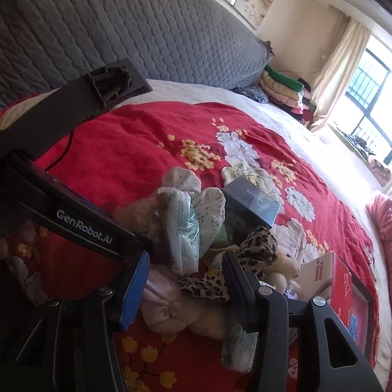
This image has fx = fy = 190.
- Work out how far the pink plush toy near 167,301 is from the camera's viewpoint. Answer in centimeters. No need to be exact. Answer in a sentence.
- The camera sees the pink plush toy near 167,301 at a depth of 13cm.
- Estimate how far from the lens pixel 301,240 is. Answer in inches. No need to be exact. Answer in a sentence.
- Pixel 301,240 lies at roughly 12in from the camera.
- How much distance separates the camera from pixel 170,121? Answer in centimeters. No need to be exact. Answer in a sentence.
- The estimated depth of pixel 170,121 from the camera is 40cm.
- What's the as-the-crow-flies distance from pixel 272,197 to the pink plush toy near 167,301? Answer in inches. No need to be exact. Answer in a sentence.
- The distance separating pixel 272,197 and the pink plush toy near 167,301 is roughly 12in.
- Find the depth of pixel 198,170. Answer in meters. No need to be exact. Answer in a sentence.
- Relative to the camera, pixel 198,170 sits at a depth of 0.33m.
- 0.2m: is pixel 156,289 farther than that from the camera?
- no
